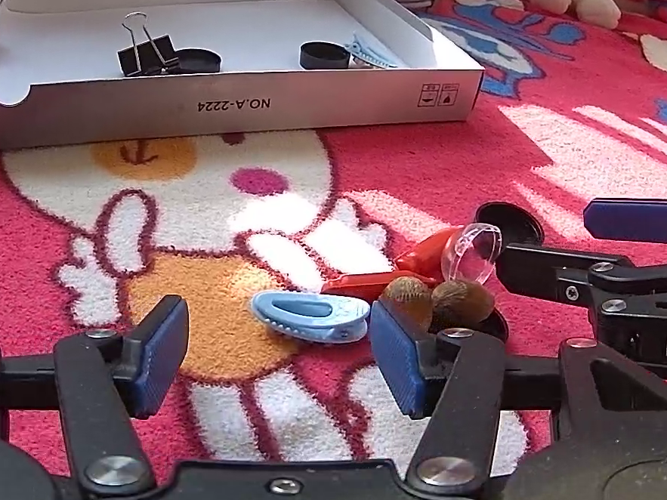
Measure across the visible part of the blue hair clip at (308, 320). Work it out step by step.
Physical size ≈ 1.7 cm
Edges: (306, 341), (311, 293)
Size in pixels = √((311 - 306)² + (341 - 293)²) = 48 px
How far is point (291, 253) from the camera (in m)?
0.223
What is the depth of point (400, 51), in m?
0.405
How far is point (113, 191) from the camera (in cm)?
24.4
